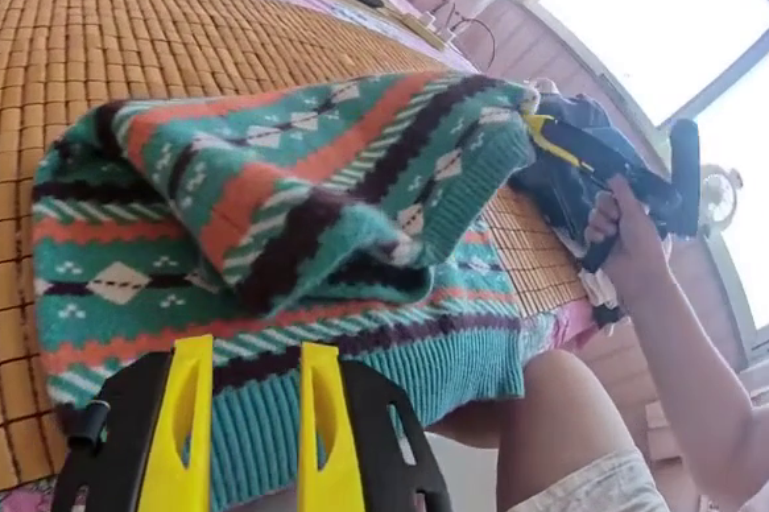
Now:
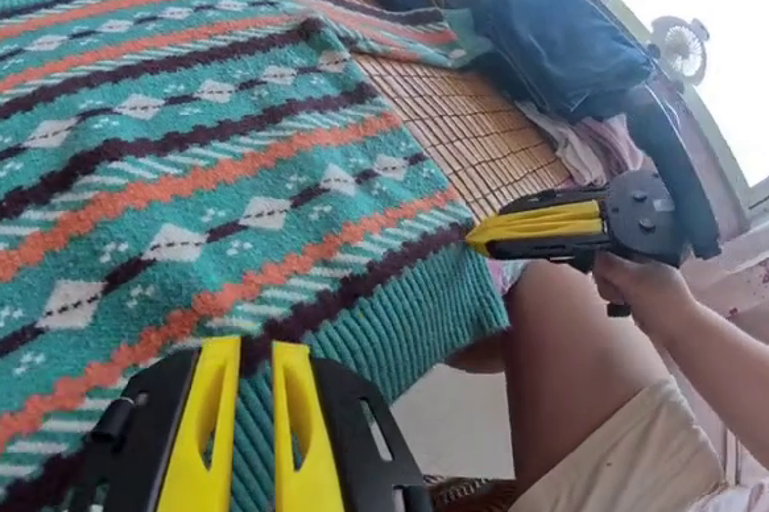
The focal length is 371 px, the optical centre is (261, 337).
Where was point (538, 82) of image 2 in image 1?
[575, 214]
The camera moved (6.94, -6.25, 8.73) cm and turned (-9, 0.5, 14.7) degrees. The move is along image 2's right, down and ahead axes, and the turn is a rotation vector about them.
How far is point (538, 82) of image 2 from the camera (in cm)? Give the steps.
In image 1: (575, 214)
Lens distortion: too large to triangulate
Depth: about 41.8 cm
